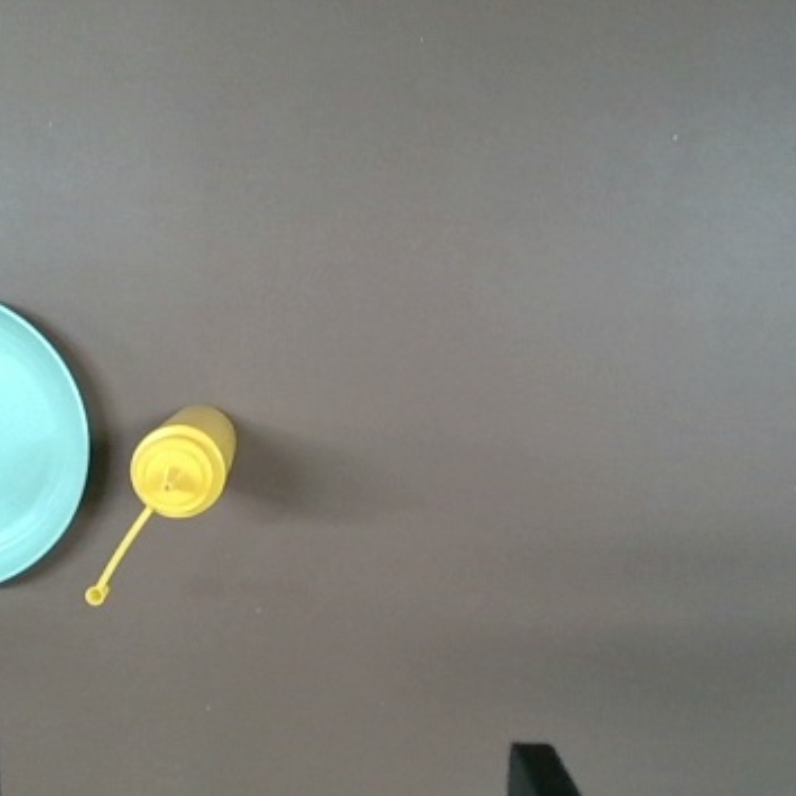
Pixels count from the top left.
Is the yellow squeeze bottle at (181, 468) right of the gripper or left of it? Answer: Left
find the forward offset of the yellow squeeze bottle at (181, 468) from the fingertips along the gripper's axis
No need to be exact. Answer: 11 in
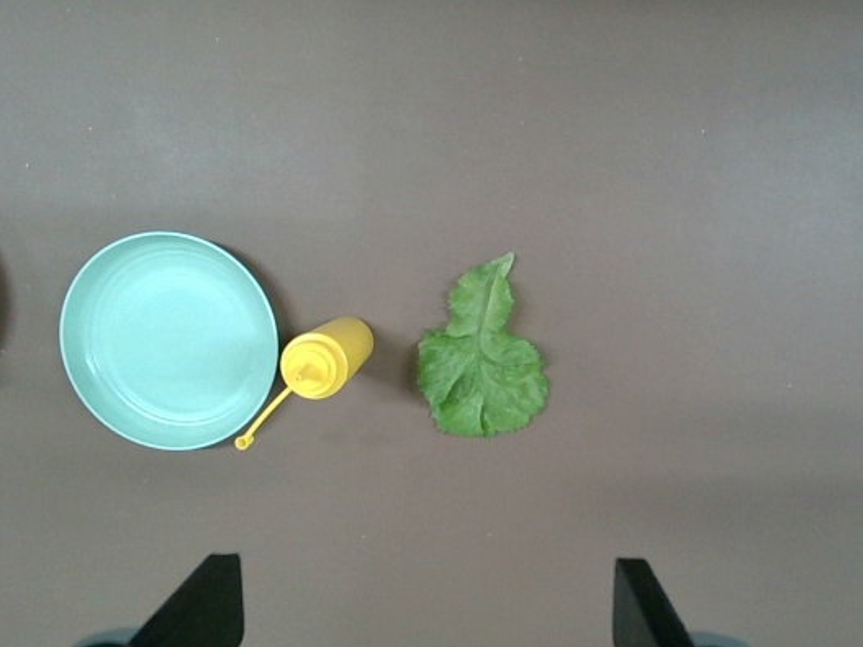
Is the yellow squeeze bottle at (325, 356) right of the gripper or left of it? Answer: Left
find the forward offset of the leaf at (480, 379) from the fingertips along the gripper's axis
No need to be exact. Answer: 16 in
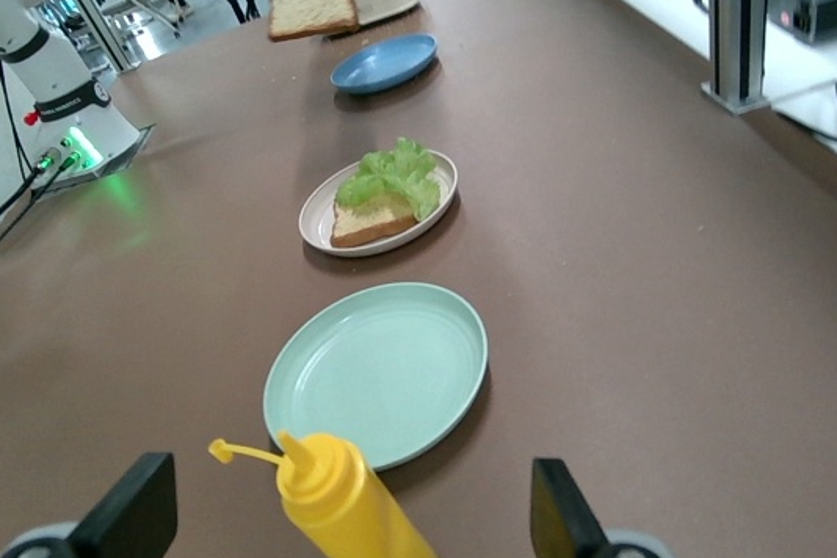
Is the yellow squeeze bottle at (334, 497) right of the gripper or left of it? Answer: Left
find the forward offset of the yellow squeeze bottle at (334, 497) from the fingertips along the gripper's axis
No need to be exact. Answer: 5 in
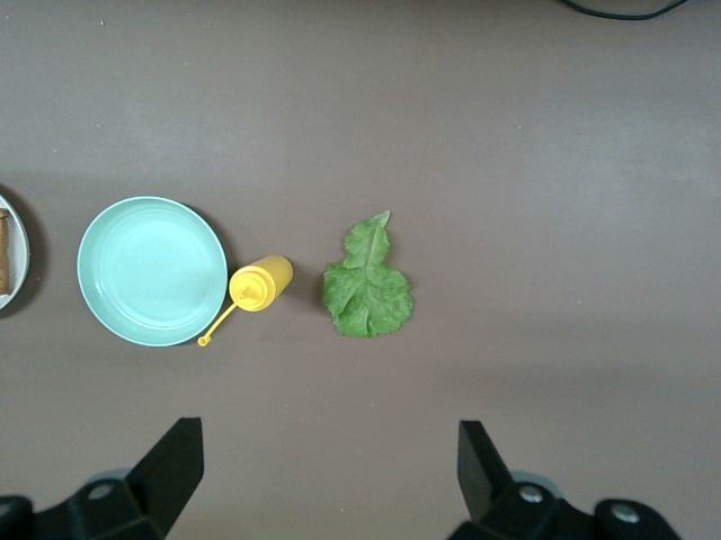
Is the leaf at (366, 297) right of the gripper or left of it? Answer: Right
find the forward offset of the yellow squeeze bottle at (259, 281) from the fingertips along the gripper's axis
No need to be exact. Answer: 11 in
